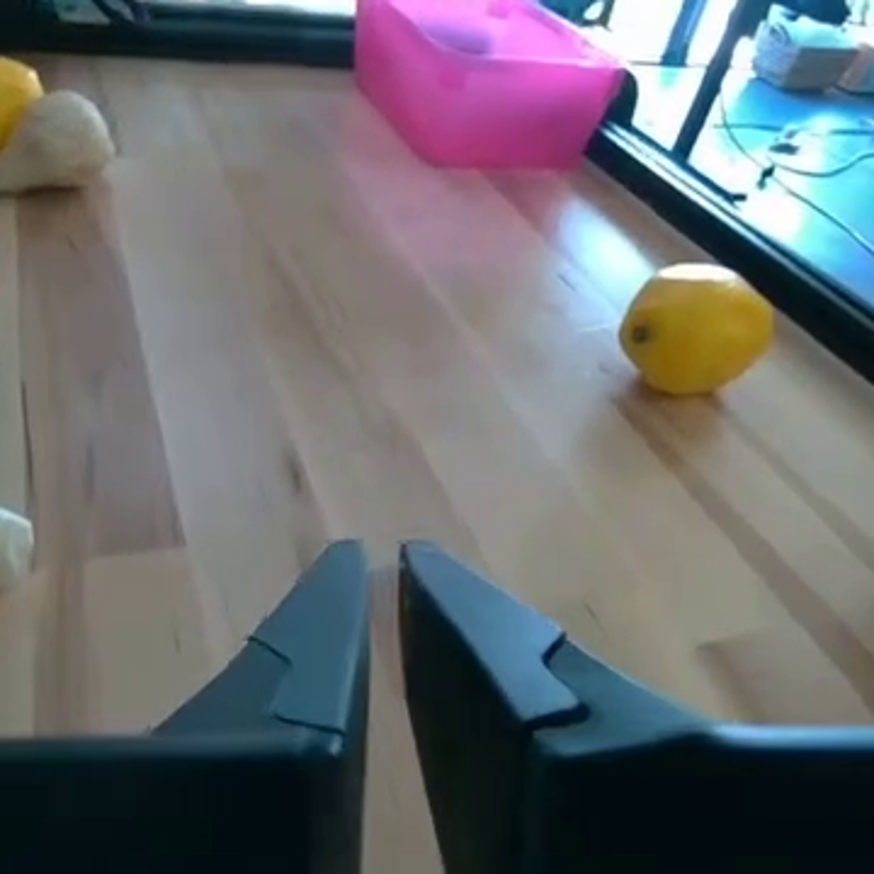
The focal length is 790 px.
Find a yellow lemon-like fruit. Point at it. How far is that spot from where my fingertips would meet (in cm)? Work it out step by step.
Where the fingertips would meet: pixel (398, 574), depth ≈ 10.9 cm
Yellow lemon-like fruit: pixel (697, 328), depth ≈ 29.8 cm
Ahead = object depth - fingertip depth = 29.8 - 10.9 = 18.9 cm
Right of the fingertips ≈ 13.2 cm
Down from the fingertips ≈ -6.1 cm
Total distance = √(ahead² + right² + down²) = √(18.9² + 13.2² + (-6.1)²) = 23.8 cm
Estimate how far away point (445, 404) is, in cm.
29.9
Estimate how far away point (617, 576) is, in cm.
24.5
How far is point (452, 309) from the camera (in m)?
0.354
